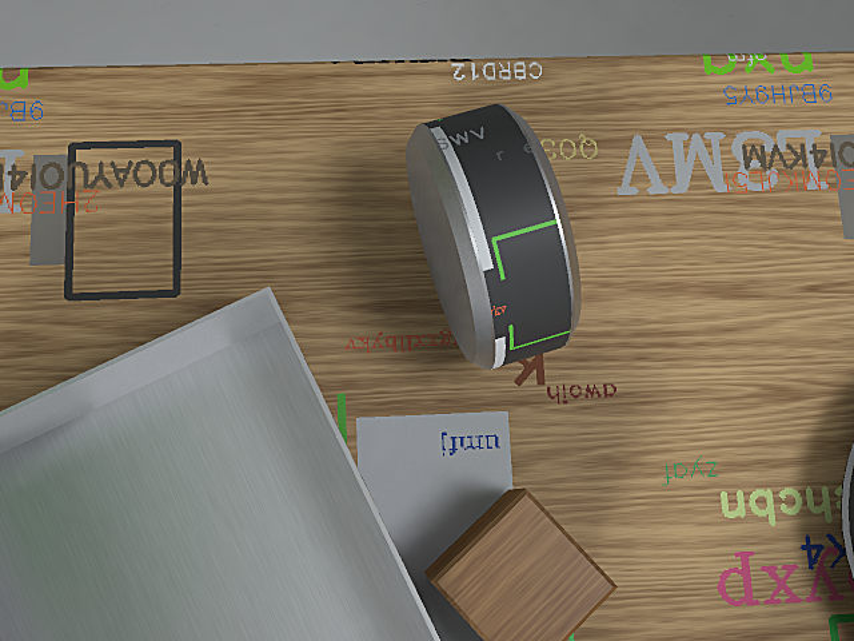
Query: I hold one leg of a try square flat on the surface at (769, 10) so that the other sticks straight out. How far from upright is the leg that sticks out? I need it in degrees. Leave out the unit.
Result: 0
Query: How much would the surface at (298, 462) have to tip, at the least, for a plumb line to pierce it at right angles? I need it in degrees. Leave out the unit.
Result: 0
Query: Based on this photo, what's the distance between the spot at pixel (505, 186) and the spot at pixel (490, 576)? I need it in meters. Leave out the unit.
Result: 0.122
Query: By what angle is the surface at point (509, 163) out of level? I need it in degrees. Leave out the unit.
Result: 15
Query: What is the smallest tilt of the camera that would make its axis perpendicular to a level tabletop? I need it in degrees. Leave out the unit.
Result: 11
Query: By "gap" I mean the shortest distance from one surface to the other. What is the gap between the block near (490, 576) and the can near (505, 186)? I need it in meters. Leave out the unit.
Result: 0.040
